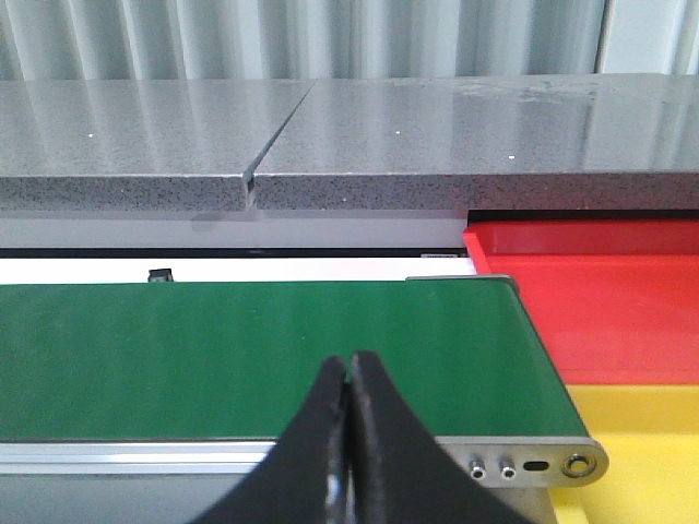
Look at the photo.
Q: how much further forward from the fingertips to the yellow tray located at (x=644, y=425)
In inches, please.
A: 7.0
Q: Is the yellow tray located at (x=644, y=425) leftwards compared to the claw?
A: No.
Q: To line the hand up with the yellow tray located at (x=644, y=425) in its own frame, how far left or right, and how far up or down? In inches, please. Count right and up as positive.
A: 7.1, -5.8
